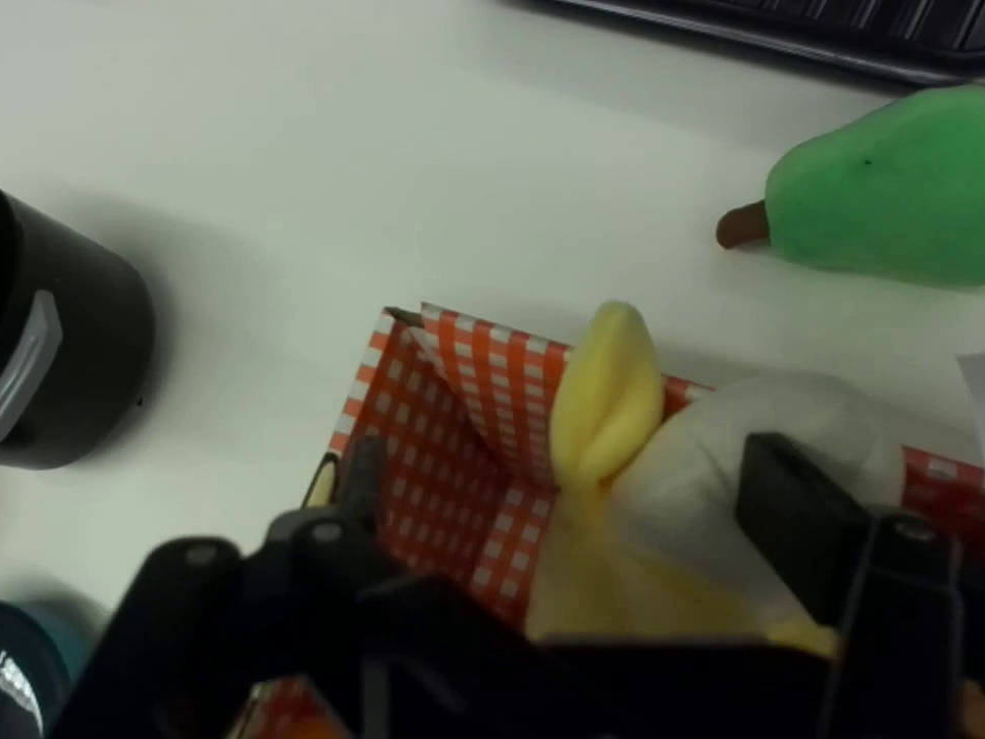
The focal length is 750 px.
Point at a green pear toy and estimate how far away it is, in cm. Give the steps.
Pixel: (927, 185)
Opposite edges: (886, 278), (903, 98)
Size in pixels = sqrt((903 - 886)^2 + (278 - 98)^2) = 181 px
Real size ≈ 5.8 cm
Distance = focal length * real size / size in pixels = 750 * 5.8 / 181 = 24.0 cm
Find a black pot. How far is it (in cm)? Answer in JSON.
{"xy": [92, 340], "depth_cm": 30.2}
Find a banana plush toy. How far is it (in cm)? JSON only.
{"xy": [606, 411], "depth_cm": 18.1}
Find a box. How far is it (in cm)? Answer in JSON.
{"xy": [416, 452], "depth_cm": 24.7}
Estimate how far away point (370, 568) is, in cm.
10.9
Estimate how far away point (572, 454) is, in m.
0.18
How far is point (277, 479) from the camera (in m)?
0.33
